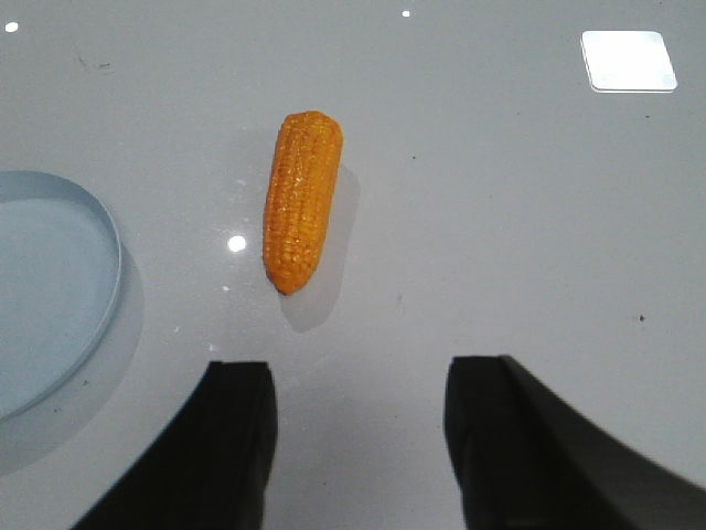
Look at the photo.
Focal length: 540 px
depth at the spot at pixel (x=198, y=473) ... 0.08m
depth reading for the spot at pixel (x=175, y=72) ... 0.46m
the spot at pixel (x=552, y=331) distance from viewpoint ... 0.34m
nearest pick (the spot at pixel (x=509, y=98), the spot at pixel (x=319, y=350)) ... the spot at pixel (x=319, y=350)
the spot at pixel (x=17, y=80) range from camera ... 0.46m
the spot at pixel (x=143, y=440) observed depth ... 0.31m
